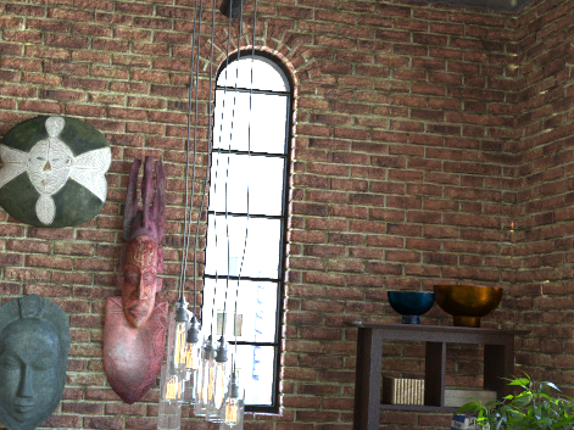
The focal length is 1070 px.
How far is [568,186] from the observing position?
4.90 meters

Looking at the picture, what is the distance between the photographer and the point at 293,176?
5262 mm

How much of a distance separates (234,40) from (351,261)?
123 centimetres

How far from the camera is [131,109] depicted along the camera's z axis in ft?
16.7

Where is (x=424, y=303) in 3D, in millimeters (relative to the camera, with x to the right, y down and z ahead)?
(629, 403, 4948)

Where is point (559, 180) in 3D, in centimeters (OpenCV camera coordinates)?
(127, -16, 502)

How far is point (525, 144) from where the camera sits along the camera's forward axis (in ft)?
17.6

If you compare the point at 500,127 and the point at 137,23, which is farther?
the point at 500,127

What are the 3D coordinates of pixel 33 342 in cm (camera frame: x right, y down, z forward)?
(-113, 57, 480)

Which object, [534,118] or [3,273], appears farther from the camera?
[534,118]

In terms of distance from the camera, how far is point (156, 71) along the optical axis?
202 inches

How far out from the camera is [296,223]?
5.23m

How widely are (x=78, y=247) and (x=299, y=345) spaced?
1.15 metres

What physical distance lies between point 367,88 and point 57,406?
213 centimetres

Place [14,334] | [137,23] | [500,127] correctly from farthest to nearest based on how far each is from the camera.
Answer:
[500,127]
[137,23]
[14,334]

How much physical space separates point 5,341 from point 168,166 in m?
1.10

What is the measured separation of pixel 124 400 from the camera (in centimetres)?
497

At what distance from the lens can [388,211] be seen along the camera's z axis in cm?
534

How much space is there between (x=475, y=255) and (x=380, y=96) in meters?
0.93

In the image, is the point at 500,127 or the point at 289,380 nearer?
the point at 289,380

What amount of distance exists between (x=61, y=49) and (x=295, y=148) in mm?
1228

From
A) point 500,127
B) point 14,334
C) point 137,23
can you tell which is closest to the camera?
point 14,334

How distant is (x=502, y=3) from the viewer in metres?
5.49
